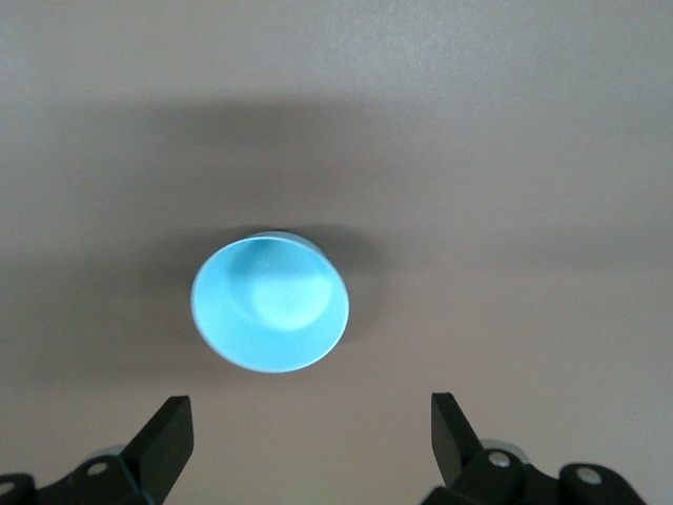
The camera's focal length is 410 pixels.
<question>Taking the spot at pixel <140, 281> as the reference, how far behind it is the spot at pixel <274, 456> in depth? Round it. Spell it out.</question>
<answer>Eight centimetres.</answer>
<question>Where along the depth axis is the light blue bowl at <270, 305>, counting from the camera? Round it. Spell it out.</question>
<answer>Thirty-six centimetres.</answer>
<question>I'm trying to figure out if the spot at pixel <282, 446> or the spot at pixel <124, 233> is closer to the camera. Which?</question>
<answer>The spot at pixel <124, 233>.</answer>
<question>Which one's nearer, the spot at pixel <381, 76> or the spot at pixel <652, 279>?</question>
<answer>The spot at pixel <381, 76>.</answer>
<question>I want to know how far the spot at pixel <423, 459> is from the camera. Round it. Spell it out.</question>
<answer>Forty-three centimetres.</answer>
<question>What is the distance between the light blue bowl at <270, 305> and the spot at pixel <381, 76>, measured point to point? Round it. Spell it out.</question>
<answer>Twenty-one centimetres.</answer>
